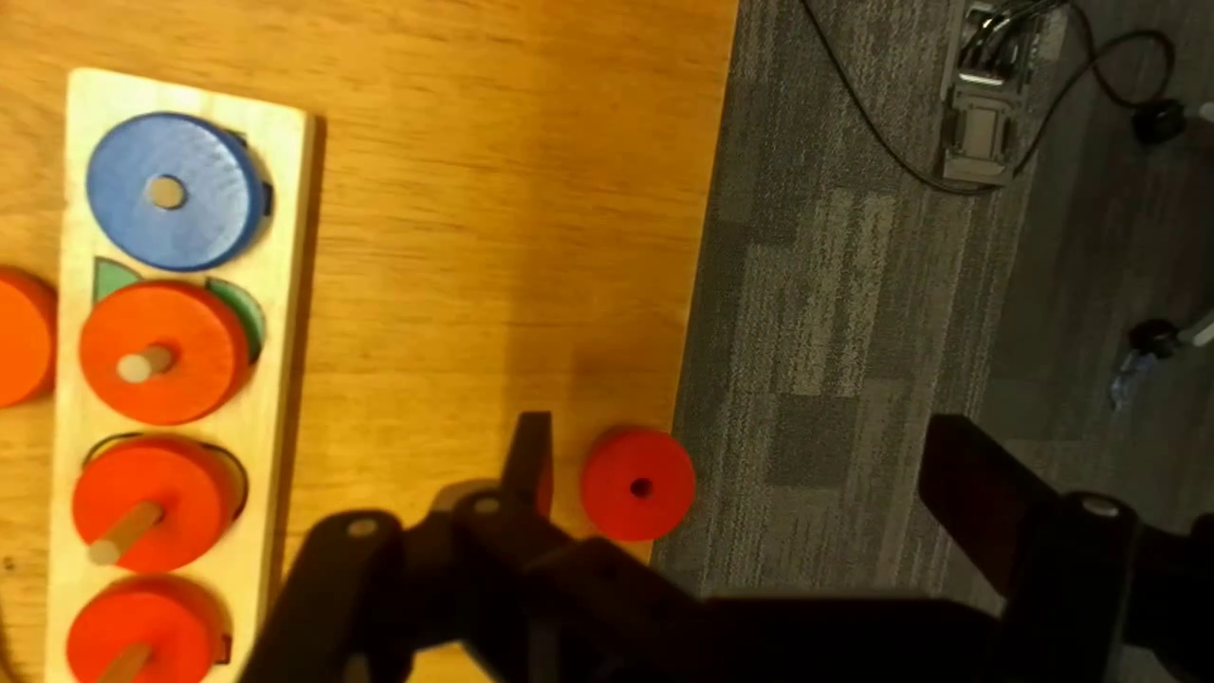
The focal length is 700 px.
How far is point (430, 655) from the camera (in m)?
0.227
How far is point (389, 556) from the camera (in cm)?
10.2
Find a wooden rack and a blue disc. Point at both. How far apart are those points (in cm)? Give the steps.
Wooden rack: at (298, 190), depth: about 18.0 cm
Blue disc: at (214, 204), depth: about 16.8 cm
Gap in the image plane: about 1.6 cm
Depth gap = 18.0 - 16.8 = 1.2 cm
Straight-line distance = sqrt(gap in the image plane^2 + depth gap^2) = sqrt(1.6^2 + 1.2^2) = 2.0 cm
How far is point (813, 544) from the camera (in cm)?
127.4
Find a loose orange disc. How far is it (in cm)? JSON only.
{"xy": [637, 485], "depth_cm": 21.9}
